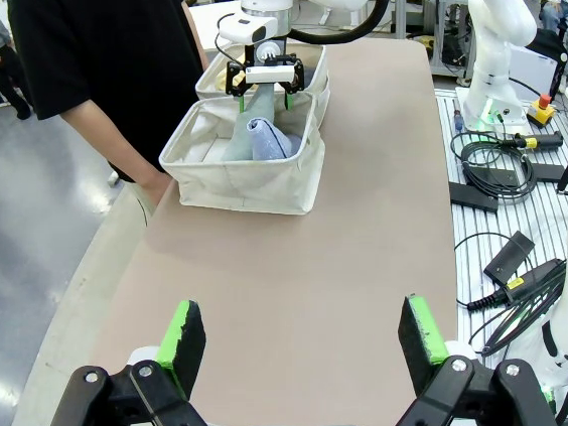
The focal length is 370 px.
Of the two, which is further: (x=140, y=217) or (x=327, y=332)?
(x=140, y=217)

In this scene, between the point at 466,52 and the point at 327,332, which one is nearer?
the point at 327,332

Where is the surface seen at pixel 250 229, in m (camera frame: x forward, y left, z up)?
(0.684, 0.064, -0.030)

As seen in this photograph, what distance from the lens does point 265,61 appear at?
548 mm

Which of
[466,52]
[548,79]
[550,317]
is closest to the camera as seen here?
[550,317]

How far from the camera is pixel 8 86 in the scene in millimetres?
2730

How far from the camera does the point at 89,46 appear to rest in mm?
622

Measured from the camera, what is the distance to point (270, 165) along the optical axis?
0.597m

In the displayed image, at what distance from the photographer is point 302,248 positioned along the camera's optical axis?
25.26 inches

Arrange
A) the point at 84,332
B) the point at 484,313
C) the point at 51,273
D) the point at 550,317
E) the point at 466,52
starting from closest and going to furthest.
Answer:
the point at 550,317
the point at 484,313
the point at 84,332
the point at 51,273
the point at 466,52

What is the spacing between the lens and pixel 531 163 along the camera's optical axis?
2.782 ft

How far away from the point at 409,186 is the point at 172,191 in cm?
49.9

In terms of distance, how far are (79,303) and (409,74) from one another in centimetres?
180.1

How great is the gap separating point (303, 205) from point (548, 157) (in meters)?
0.791

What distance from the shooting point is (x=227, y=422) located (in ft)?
1.527

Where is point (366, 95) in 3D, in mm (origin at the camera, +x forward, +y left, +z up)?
(910, -215, 310)

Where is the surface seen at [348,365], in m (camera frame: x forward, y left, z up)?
(0.501, -0.095, -0.225)

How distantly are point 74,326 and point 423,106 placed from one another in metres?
1.778

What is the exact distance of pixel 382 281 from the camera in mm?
580

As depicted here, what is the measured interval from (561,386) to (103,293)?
1854 mm

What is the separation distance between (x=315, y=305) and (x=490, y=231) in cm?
49.3

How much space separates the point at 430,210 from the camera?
2.148 feet
